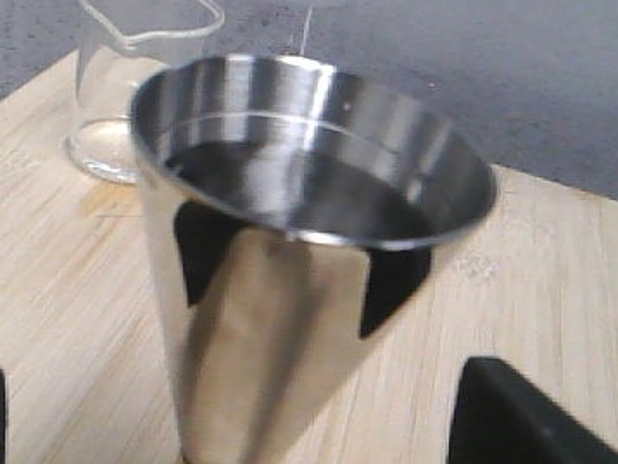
[request] In the gripper's frame, where vertically is the jigger compared with the gripper's line of pointing in millimeters?
[reply] up by 28
[request] How far should you strafe to line up with the jigger in millimeters?
[reply] right by 10
[request] What's the forward offset of the jigger from the fingertips along the tool axis in millimeters? Number only.
[reply] 11
